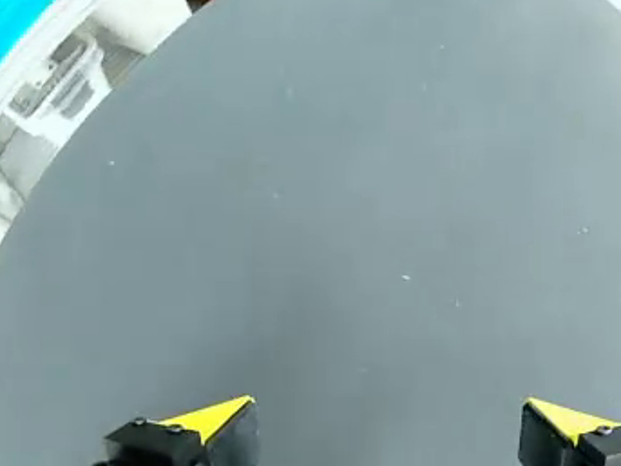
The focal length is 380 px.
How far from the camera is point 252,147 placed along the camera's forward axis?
14.37 inches

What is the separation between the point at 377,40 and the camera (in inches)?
16.15

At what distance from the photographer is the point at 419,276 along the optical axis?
1.050 ft

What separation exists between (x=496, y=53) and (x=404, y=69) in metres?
0.136

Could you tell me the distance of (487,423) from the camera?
0.275 m

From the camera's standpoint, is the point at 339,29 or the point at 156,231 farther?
the point at 339,29

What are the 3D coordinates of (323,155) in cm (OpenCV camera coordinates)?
(1.0, -7.4, 36.0)

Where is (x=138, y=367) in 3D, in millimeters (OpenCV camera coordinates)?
(-158, 111, 302)

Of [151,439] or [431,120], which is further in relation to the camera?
[431,120]

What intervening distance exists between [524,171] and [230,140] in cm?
30.1

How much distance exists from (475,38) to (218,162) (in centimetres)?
34.7

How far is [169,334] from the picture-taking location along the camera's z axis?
311mm

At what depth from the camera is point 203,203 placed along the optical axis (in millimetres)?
348

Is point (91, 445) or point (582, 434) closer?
point (582, 434)

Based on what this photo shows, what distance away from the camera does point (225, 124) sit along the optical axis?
1.231ft

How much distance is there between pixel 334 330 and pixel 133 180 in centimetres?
24.8

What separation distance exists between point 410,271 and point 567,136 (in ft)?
0.868

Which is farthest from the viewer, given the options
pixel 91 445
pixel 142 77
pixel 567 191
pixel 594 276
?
pixel 142 77

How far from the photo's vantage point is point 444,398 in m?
0.285

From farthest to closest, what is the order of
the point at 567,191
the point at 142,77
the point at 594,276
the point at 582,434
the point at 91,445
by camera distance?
1. the point at 142,77
2. the point at 567,191
3. the point at 594,276
4. the point at 91,445
5. the point at 582,434

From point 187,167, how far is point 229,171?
4.4cm

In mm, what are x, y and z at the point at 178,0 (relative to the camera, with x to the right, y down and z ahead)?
(-484, -781, 1074)

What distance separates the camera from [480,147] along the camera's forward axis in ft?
1.186
